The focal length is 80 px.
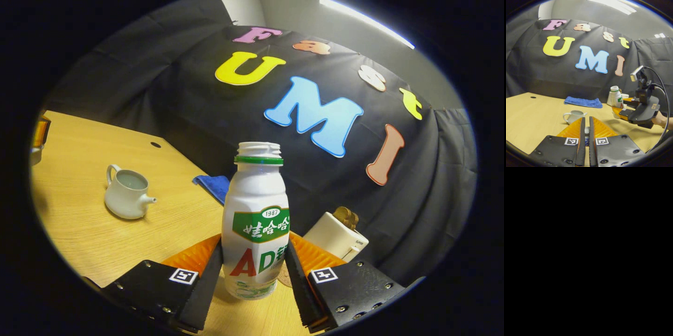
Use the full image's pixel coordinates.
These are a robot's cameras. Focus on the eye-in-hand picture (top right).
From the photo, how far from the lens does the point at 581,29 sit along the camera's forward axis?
32.16 inches

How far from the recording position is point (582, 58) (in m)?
0.798

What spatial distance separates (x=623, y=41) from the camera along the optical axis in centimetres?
100.2

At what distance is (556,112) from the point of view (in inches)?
16.00

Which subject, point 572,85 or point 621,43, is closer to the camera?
point 572,85

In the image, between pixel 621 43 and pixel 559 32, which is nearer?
pixel 559 32

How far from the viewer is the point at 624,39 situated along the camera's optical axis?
101.5cm

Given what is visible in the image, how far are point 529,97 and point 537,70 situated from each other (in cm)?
34.2

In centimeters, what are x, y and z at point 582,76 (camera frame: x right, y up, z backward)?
(-7.9, 8.2, -79.6)

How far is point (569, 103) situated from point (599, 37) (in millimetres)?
1071

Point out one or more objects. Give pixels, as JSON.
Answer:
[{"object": "lid", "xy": [586, 130]}]

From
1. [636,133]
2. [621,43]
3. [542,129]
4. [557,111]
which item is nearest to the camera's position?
[542,129]

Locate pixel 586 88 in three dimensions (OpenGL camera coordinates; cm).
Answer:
(-3.2, -6.2, -81.5)

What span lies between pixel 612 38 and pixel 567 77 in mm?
989

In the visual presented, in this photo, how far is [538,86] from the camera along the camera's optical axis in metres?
0.680

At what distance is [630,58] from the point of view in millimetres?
993

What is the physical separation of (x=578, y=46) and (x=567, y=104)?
758 mm

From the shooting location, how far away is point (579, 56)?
0.789 meters
